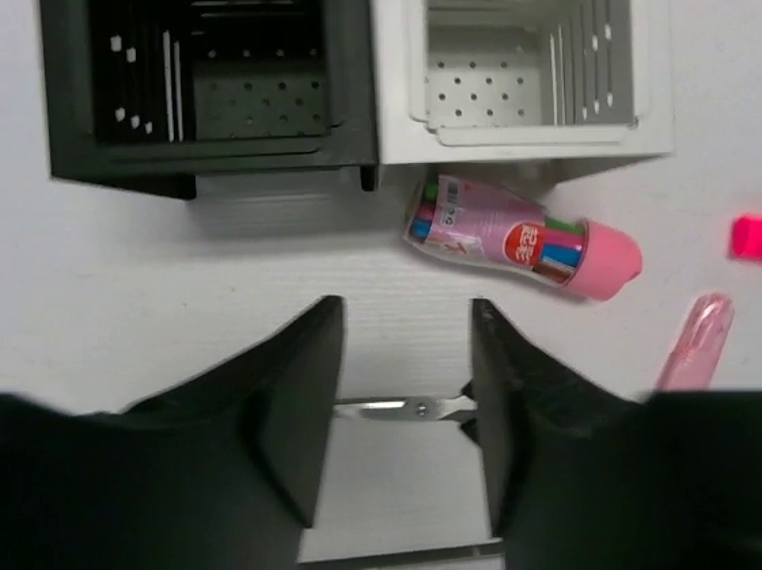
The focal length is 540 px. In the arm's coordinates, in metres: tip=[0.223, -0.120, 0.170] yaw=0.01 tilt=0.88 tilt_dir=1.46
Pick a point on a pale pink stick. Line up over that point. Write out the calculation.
Pale pink stick: at (689, 369)
Spot straight below the gripper: (377, 274)
Offset right in the image ≈ 0.188 m
Offset up in the image ≈ -0.058 m
Image right, in the arm's axes = (cos(yaw), sin(yaw)) = (cos(0.01), sin(0.01)) = (1.000, 0.010)
Image up, in the arm's axes = (-sin(yaw), cos(yaw)) = (-0.010, 1.000)
Move = offset right · image right + offset up · image up = 0.188 · (1.000, 0.010) + (-0.058) · (-0.010, 1.000) = (0.189, -0.056) m
Target = tip + move = (0.223, -0.120) + (0.189, -0.056) = (0.412, -0.176) m
Distance to move = √(0.189² + (-0.056)²) = 0.197 m
Lined up to begin with (within 0.02 m)? 0.197 ≥ 0.02, so no
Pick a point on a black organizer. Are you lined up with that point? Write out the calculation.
Black organizer: at (207, 44)
Spot straight below the gripper: (377, 274)
Offset right in the image ≈ -0.089 m
Offset up in the image ≈ 0.120 m
Image right, in the arm's axes = (cos(yaw), sin(yaw)) = (cos(0.01), sin(0.01)) = (1.000, 0.010)
Image up, in the arm's axes = (-sin(yaw), cos(yaw)) = (-0.010, 1.000)
Move = offset right · image right + offset up · image up = -0.089 · (1.000, 0.010) + 0.120 · (-0.010, 1.000) = (-0.090, 0.119) m
Target = tip + move = (0.223, -0.120) + (-0.090, 0.119) = (0.133, -0.001) m
Distance to move = √((-0.090)² + 0.119²) = 0.149 m
Lined up (within 0.02 m)? 0.149 ≥ 0.02, so no
